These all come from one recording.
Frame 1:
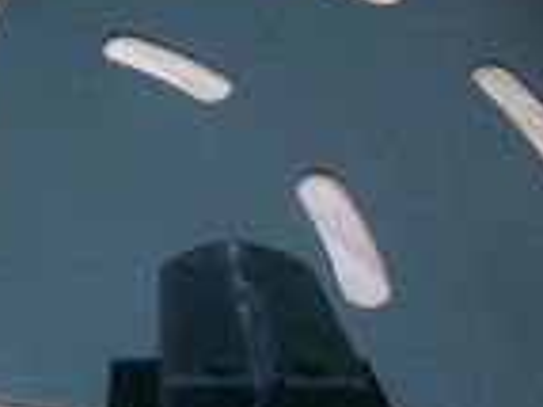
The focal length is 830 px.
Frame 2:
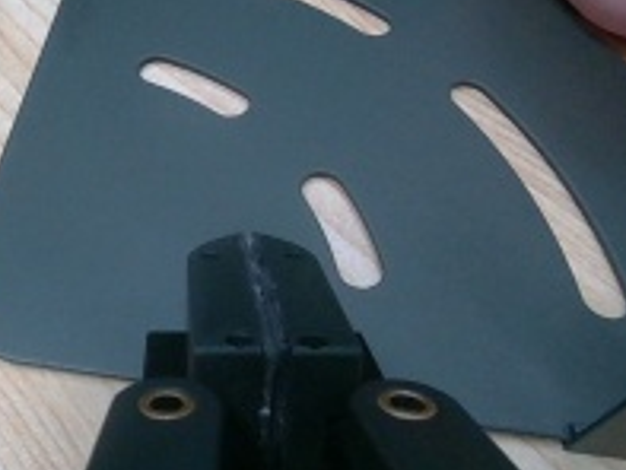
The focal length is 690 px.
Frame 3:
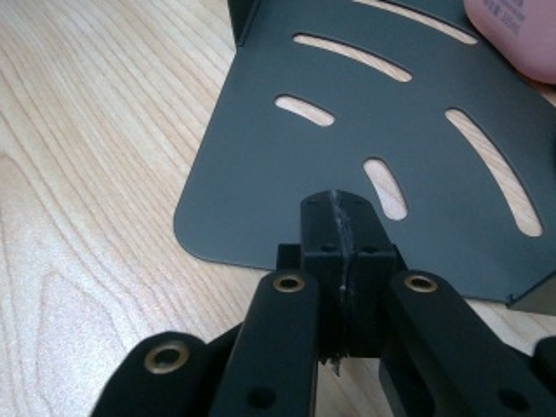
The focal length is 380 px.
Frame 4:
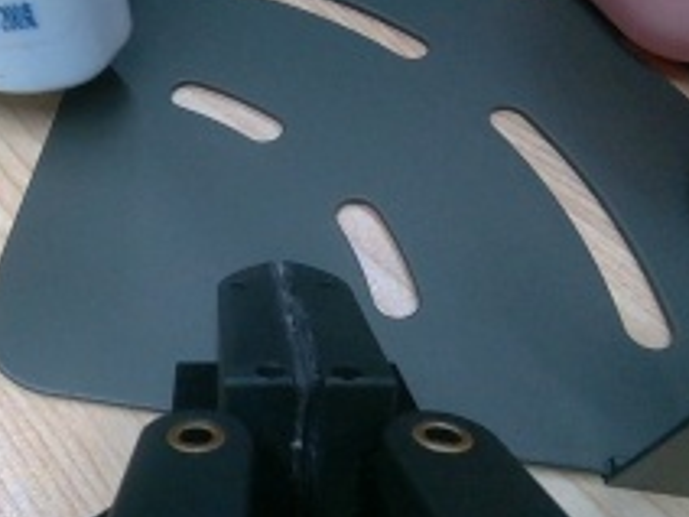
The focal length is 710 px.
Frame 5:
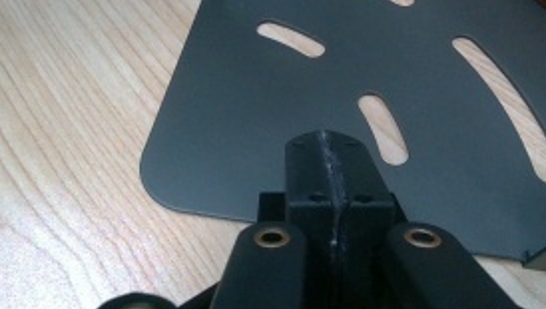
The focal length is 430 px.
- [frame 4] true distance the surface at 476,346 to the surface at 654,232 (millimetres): 43
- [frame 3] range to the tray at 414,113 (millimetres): 140
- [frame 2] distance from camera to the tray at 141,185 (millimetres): 129
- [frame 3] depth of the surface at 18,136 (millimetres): 149
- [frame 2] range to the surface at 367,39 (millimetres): 159
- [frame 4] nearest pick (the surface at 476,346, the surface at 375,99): surface at 476,346
